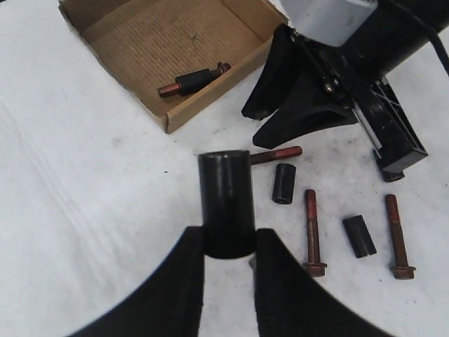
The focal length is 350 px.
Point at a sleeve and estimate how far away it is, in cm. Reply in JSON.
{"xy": [226, 203], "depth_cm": 10.9}
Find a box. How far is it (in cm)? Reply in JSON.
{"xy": [192, 107], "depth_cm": 30.5}
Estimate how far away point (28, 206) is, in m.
0.286
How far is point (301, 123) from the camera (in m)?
0.239
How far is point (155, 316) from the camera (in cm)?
6.7
